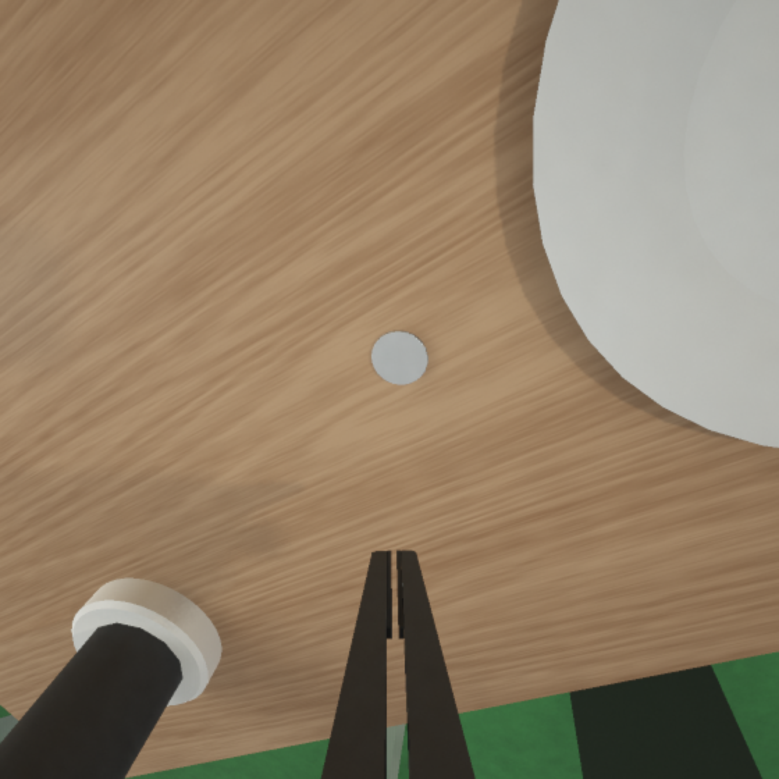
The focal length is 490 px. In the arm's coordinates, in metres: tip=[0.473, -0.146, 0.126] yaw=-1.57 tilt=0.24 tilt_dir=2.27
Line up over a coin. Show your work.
Coin: pixel (399, 358)
Going straight down, the gripper lands at: (421, 442)
Offset right in the picture ≈ -0.009 m
Offset up in the picture ≈ 0.041 m
Picture right, in the arm's axes = (cos(yaw), sin(yaw)) = (cos(-1.57), sin(-1.57)) = (0.001, -1.000)
Picture up, in the arm's axes = (-sin(yaw), cos(yaw)) = (1.000, 0.001)
Move = offset right × picture right + offset up × picture up = -0.009 × (0.001, -1.000) + 0.041 × (1.000, 0.001) = (0.041, 0.009) m
New position = tip + move = (0.473, -0.146) + (0.041, 0.009) = (0.514, -0.137) m
Length of the move = √(0.041² + 0.009²) = 0.042 m
Lined up already (within 0.02 m)? 0.042 ≥ 0.02, so no
